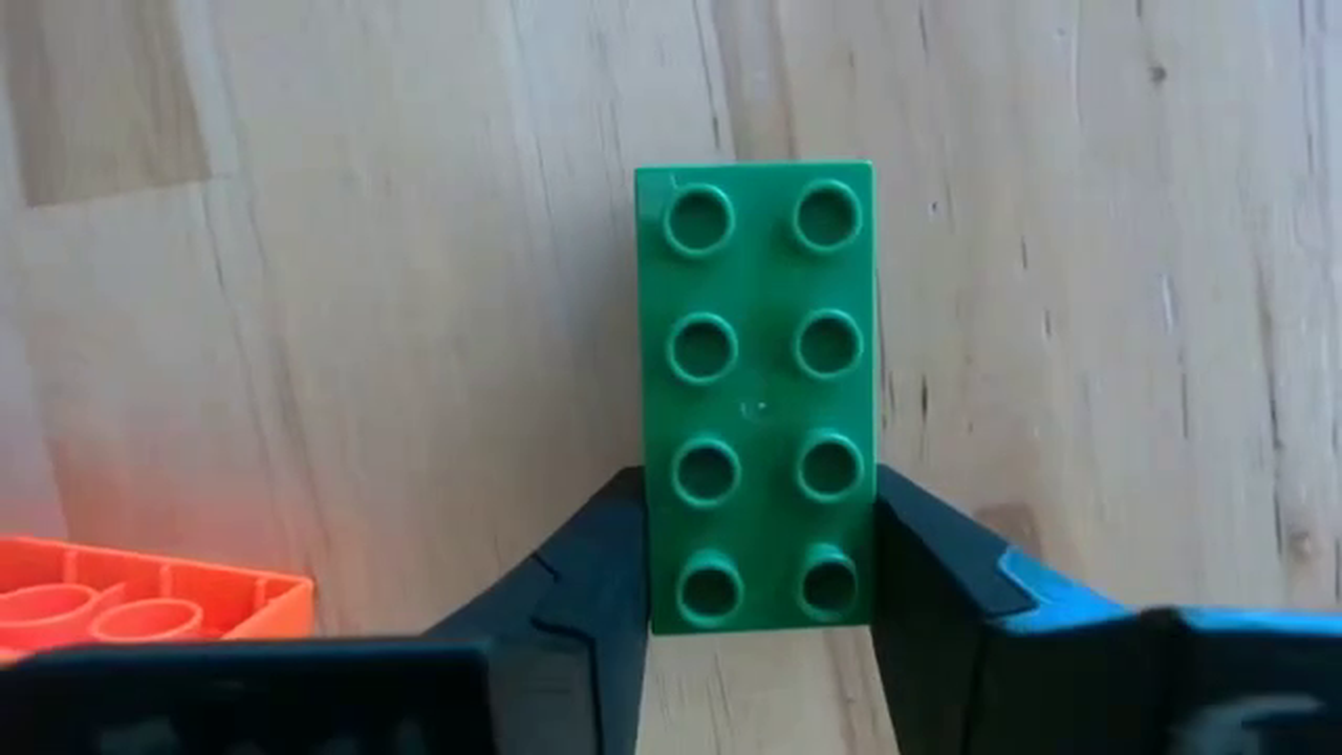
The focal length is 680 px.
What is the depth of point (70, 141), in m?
0.11
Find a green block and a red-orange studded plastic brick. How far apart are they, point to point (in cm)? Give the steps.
Green block: pixel (758, 238), depth: about 8.6 cm
Red-orange studded plastic brick: pixel (87, 594), depth: about 10.2 cm
Offset in the image plane: about 11.2 cm
Depth offset = 10.2 - 8.6 = 1.6 cm
Total distance = sqrt(offset in the image plane^2 + depth offset^2) = sqrt(11.2^2 + 1.6^2) = 11.3 cm
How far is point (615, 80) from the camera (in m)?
0.10
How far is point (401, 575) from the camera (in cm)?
11.2
